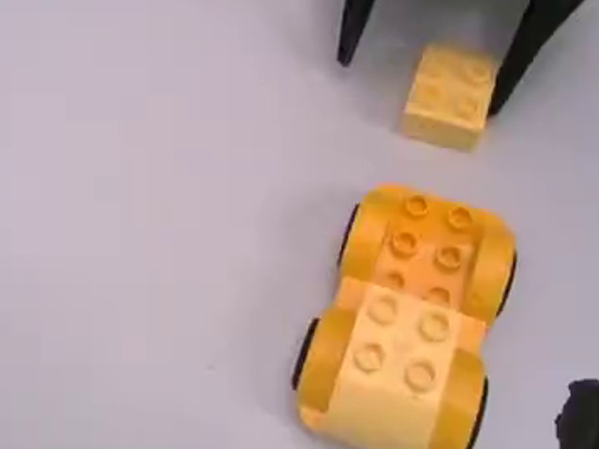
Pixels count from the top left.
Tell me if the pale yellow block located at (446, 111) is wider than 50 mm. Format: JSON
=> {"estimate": false}
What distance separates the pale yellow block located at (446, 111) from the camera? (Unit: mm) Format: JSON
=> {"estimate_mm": 264}
